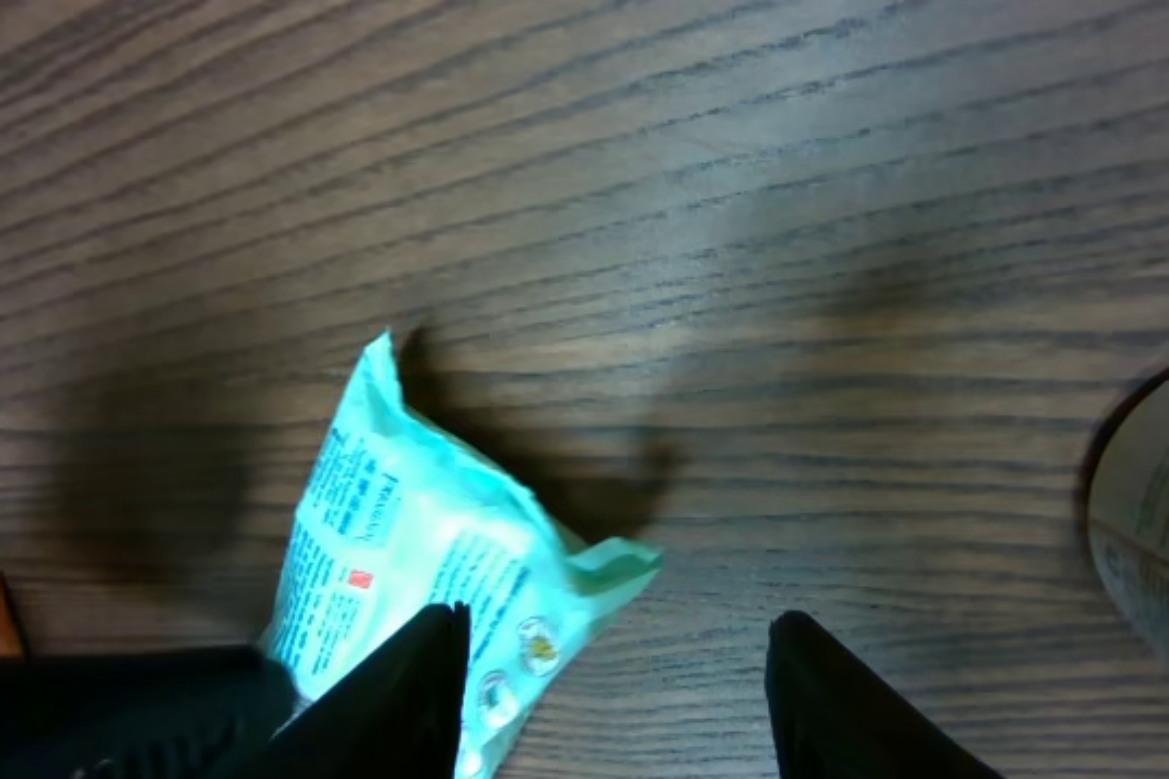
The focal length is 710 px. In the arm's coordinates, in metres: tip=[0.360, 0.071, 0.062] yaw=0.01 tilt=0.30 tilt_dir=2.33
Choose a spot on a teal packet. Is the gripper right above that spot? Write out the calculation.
Teal packet: at (423, 531)
Spot straight below the gripper: (684, 477)
Gap right in the picture ≈ -0.051 m
Gap up in the picture ≈ -0.006 m
Picture right, in the arm's axes = (cos(yaw), sin(yaw)) = (cos(0.01), sin(0.01)) = (1.000, 0.010)
Picture up, in the arm's axes = (-sin(yaw), cos(yaw)) = (-0.010, 1.000)
Move = gap right × picture right + gap up × picture up = -0.051 × (1.000, 0.010) + (-0.006) × (-0.010, 1.000) = (-0.051, -0.007) m
Goal = tip + move = (0.360, 0.071) + (-0.051, -0.007) = (0.309, 0.064) m
Distance to move = √((-0.051)² + (-0.007)²) = 0.051 m
Lined up (within 0.02 m)? 0.051 ≥ 0.02, so no
